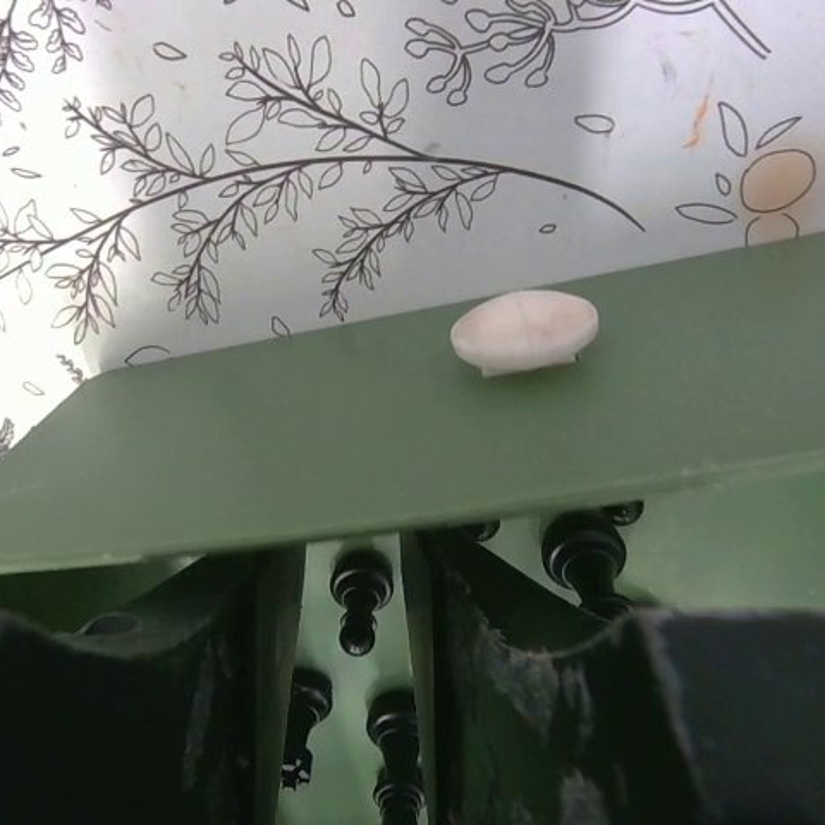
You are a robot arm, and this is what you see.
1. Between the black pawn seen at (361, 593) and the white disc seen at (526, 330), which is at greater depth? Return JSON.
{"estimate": "black pawn"}
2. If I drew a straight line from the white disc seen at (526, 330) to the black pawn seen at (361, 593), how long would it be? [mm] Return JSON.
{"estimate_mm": 83}
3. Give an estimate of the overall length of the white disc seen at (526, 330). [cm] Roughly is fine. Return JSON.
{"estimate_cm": 2}
